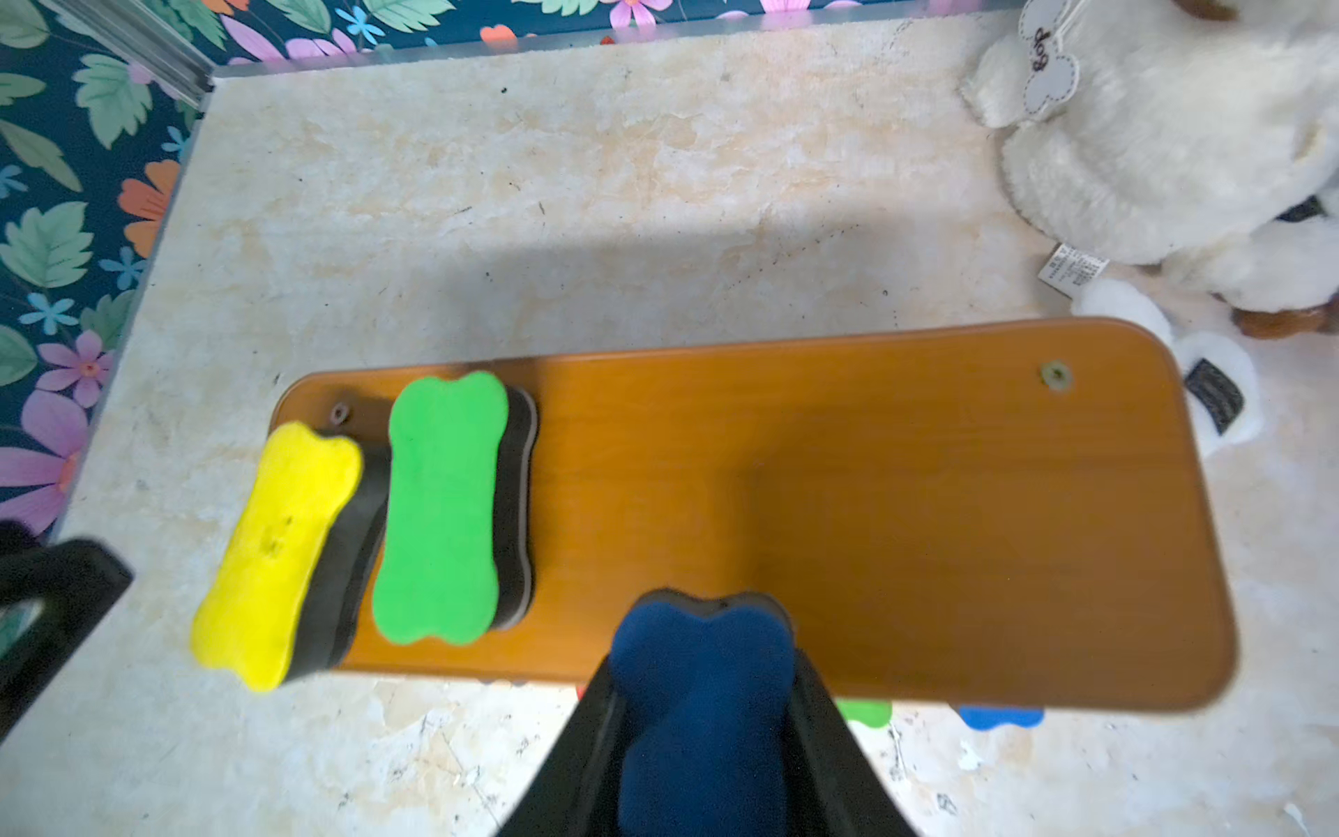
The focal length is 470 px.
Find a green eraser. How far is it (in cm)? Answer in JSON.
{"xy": [453, 588], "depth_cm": 12.9}
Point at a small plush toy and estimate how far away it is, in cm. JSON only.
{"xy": [1169, 106], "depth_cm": 20.4}
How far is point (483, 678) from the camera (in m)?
0.145
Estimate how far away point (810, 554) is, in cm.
13.2
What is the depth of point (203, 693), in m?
0.318
